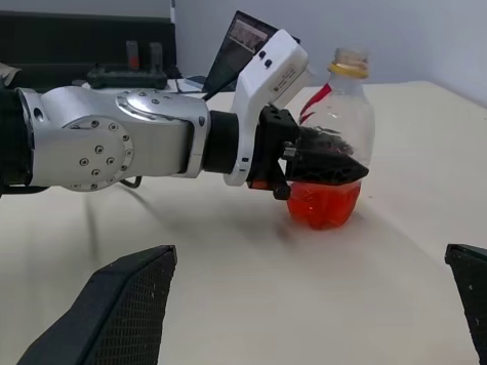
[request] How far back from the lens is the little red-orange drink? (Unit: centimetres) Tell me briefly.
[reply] 35.3 centimetres from the camera.
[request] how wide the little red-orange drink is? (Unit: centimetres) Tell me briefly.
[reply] Best guess: 6.1 centimetres.
